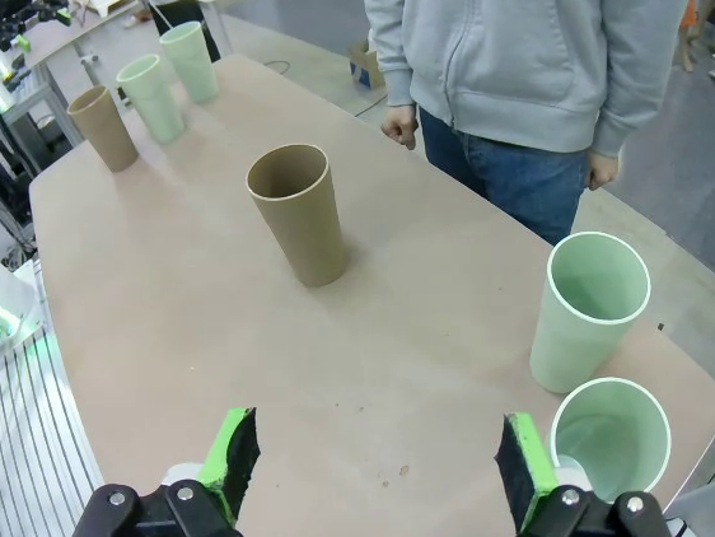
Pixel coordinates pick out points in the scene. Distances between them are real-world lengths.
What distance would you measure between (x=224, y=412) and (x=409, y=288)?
25.4 centimetres

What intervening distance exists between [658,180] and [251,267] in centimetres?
190.8

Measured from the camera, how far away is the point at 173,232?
2.171 ft

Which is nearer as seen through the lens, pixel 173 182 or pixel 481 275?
pixel 481 275

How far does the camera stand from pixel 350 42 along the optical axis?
9.565 ft

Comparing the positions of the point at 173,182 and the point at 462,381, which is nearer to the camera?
the point at 462,381

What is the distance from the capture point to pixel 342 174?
0.671 metres

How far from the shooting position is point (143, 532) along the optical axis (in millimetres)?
82

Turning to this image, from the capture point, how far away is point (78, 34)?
5.412ft

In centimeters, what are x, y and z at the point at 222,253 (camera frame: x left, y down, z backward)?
(18.8, -2.1, -61.6)

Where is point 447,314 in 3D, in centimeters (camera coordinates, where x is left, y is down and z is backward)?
(-10.0, 5.1, -50.1)

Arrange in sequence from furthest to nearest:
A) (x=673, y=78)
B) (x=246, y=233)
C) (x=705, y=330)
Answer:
1. (x=673, y=78)
2. (x=705, y=330)
3. (x=246, y=233)

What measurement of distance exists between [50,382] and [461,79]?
0.881 meters

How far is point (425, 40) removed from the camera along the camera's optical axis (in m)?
0.626

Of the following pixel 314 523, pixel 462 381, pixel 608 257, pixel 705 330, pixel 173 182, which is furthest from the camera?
pixel 705 330

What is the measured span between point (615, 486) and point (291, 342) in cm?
36.5

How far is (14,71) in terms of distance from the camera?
2075mm

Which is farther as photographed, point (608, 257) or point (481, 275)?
point (481, 275)

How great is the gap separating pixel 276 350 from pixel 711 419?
49.7 cm

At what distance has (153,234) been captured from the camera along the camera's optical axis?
26.28 inches

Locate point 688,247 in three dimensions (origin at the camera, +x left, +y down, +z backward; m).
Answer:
(-1.314, -0.091, -1.479)

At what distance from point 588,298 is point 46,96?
2.375 metres

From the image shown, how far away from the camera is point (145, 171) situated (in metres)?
0.781
